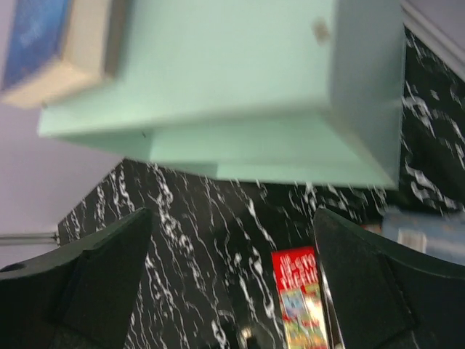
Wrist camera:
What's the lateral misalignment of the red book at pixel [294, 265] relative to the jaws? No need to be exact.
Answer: For the red book at pixel [294, 265]: 10 cm to the right.
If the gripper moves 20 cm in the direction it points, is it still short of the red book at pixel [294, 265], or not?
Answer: no
